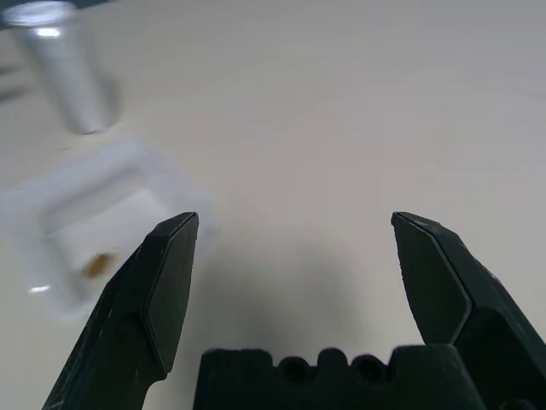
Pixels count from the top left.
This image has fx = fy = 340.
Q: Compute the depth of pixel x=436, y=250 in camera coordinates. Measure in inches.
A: 3.6in
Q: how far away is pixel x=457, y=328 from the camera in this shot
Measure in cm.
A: 7.9cm
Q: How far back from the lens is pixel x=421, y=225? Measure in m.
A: 0.102m
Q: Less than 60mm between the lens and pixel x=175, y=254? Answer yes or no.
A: No
